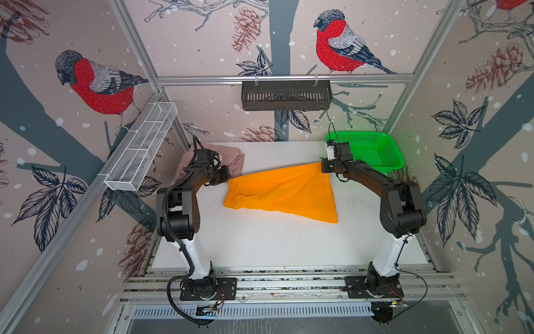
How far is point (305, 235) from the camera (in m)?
0.88
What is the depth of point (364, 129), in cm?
120.8
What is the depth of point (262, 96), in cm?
95.0
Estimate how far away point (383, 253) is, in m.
0.61
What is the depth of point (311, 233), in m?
0.88
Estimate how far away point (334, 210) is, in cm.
91.8
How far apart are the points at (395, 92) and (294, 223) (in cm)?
82.1
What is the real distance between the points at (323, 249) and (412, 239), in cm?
36.6
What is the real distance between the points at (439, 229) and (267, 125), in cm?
93.4
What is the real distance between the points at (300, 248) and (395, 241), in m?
0.40
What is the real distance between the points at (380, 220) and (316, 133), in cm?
72.6
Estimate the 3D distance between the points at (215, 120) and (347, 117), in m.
0.75
